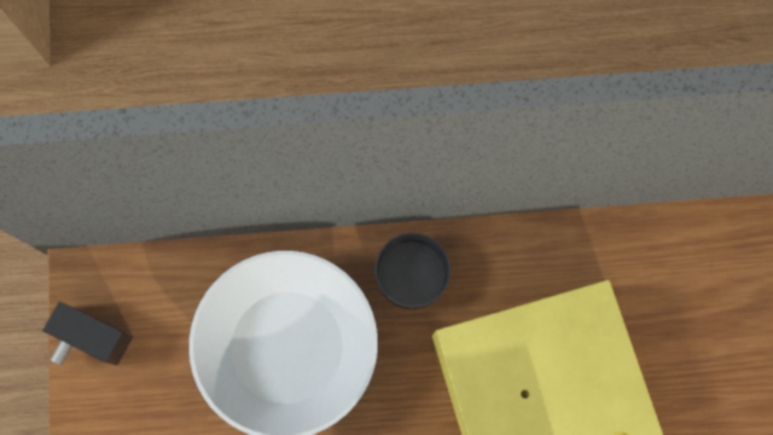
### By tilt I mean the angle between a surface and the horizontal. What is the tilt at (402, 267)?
~0°

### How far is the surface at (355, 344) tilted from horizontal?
~55°

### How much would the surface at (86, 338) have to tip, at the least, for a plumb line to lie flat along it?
~90°

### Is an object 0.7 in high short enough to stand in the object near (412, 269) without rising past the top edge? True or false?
true

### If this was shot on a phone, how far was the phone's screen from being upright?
~77°

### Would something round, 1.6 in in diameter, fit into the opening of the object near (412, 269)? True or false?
true

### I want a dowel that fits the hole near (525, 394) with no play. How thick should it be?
~0.3 in

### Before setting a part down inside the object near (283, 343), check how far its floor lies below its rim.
~1.7 in

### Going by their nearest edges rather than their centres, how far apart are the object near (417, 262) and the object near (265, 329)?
~1.0 in

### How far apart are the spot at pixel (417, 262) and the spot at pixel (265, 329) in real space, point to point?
~6.6 in

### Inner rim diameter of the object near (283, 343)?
~6.7 in

